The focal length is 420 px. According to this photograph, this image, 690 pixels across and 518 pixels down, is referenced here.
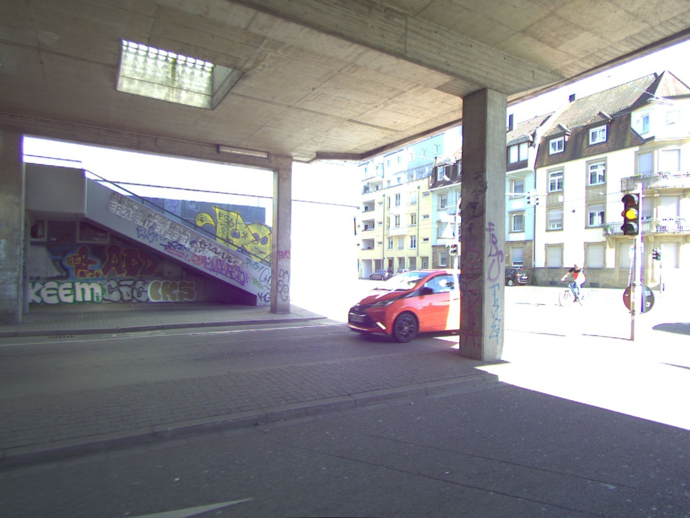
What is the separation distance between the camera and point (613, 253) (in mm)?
35508

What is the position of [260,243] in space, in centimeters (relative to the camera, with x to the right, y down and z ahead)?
(-341, -60, 1698)

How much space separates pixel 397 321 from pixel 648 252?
3338 centimetres

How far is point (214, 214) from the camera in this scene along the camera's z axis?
15982 millimetres

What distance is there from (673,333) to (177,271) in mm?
14773

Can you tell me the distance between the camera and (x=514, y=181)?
146ft

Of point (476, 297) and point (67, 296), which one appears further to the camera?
point (67, 296)

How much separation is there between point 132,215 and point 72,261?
9.26 ft

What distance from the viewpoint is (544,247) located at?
134ft

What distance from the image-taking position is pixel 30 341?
820cm

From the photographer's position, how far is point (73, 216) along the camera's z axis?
12.7 m

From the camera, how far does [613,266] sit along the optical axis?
35.5m

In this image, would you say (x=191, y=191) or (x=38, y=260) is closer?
(x=38, y=260)

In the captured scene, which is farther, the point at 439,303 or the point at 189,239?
the point at 189,239

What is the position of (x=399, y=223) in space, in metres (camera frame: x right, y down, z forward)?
(7.47, -4.60, 58.24)

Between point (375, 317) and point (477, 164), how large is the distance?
13.2 ft

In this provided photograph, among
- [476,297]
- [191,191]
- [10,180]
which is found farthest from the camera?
[191,191]

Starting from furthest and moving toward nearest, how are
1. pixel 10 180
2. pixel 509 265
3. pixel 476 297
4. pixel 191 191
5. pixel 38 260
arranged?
pixel 509 265 > pixel 191 191 > pixel 38 260 > pixel 10 180 > pixel 476 297

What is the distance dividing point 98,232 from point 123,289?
203 centimetres

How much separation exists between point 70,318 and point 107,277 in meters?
3.65

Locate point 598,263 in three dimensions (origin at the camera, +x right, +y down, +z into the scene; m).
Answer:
(21.55, 0.33, 36.72)

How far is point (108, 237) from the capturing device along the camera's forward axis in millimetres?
14143

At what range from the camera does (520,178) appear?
43083mm
